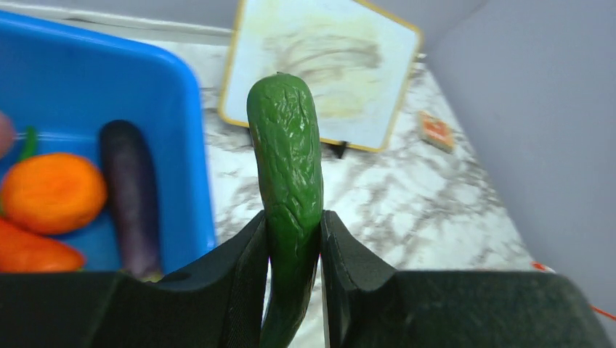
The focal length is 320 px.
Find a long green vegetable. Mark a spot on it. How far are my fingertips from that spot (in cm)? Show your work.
Where the fingertips would meet: at (295, 217), depth ≈ 14.9 cm
Long green vegetable: at (281, 104), depth ≈ 12.0 cm
Ahead = object depth − fingertip depth = 12.0 − 14.9 = -2.9 cm
Right of the fingertips ≈ -0.4 cm
Down from the fingertips ≈ -4.6 cm
Distance = √(ahead² + right² + down²) = √((-2.9)² + (-0.4)² + (-4.6)²) = 5.5 cm
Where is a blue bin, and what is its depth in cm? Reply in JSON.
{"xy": [84, 77], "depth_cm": 27.9}
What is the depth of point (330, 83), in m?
0.47
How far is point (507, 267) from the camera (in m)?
0.68
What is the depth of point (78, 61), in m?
0.27
